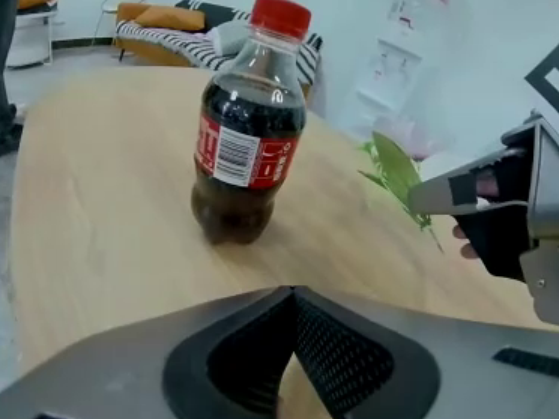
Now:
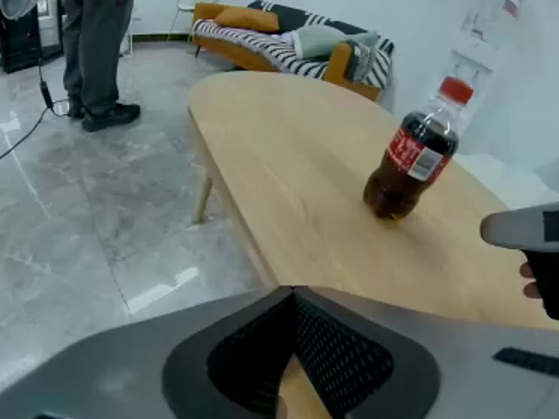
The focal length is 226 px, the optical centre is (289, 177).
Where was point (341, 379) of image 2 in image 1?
on the gripper
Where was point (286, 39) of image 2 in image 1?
[209, 37]
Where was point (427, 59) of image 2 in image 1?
[356, 51]
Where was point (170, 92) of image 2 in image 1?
hidden
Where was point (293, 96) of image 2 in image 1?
[162, 89]
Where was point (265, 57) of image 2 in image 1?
[184, 56]
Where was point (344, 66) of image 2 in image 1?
hidden
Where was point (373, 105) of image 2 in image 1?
hidden
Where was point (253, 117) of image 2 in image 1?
[94, 119]
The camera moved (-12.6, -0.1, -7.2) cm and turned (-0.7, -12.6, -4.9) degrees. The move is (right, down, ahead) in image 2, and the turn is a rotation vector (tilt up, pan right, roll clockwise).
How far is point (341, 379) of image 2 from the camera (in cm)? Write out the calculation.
In image 1: it moves with the camera, so can't triangulate
Depth ≈ 6.8 cm
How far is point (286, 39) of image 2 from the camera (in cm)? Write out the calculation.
In image 1: (209, 37)
Lens distortion: too large to triangulate
Depth ≈ 146.7 cm
